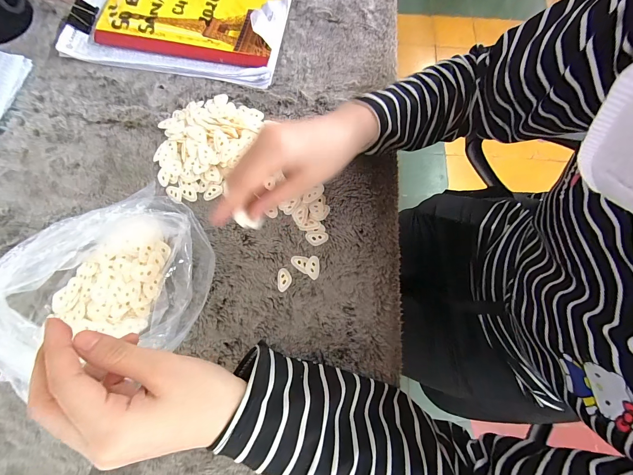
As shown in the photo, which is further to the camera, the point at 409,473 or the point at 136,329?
the point at 136,329

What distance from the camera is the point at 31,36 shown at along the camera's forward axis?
42.0 centimetres

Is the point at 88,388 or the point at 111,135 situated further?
the point at 111,135

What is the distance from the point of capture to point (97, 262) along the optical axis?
0.32m

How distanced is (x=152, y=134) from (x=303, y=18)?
28.1 centimetres

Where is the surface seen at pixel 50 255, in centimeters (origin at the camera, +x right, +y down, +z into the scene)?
(-21.9, 1.5, 24.1)

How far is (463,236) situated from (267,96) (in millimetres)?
383

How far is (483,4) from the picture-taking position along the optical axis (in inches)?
60.67

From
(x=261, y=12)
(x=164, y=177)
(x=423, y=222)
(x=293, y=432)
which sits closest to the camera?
(x=293, y=432)

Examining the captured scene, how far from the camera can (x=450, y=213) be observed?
0.53 metres

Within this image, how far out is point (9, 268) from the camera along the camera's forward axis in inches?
8.82

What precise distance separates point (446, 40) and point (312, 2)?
129.8cm

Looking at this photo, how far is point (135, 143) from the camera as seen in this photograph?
1.225 feet

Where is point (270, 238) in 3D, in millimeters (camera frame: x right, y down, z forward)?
(-53, 2, 341)

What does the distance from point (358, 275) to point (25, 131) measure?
0.45 m

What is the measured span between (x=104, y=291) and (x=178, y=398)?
0.19 m

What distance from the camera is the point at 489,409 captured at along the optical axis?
530mm

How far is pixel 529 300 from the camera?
327 mm

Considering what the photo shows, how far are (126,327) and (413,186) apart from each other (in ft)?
3.50

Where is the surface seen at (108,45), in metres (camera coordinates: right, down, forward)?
(-0.290, -0.268, 0.408)

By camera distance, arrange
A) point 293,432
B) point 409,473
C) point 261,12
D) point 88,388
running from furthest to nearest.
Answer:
1. point 261,12
2. point 409,473
3. point 293,432
4. point 88,388

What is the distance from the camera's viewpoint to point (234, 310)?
0.32m

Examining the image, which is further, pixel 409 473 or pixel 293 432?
pixel 409 473
